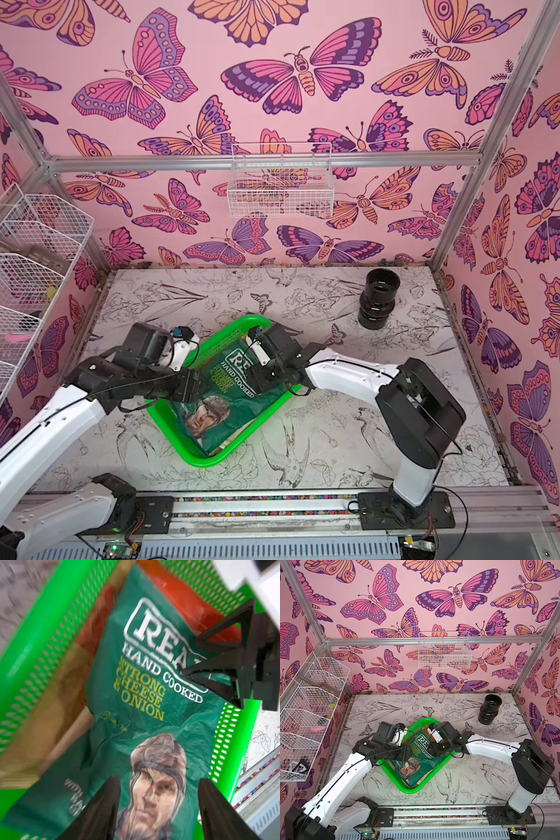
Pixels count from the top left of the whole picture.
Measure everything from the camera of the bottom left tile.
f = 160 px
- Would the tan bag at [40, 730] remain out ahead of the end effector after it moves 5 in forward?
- no
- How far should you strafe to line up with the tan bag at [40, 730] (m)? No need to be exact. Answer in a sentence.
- To be in line with the tan bag at [40, 730], the fingertips should slide 0.12 m to the left.
